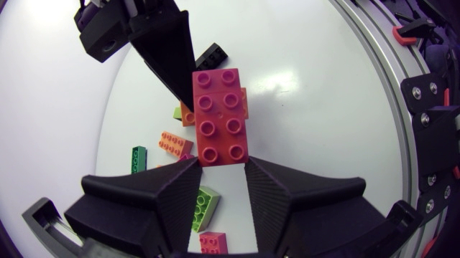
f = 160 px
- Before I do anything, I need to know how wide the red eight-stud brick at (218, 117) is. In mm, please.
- ~33 millimeters
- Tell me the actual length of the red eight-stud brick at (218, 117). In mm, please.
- ~64 millimeters
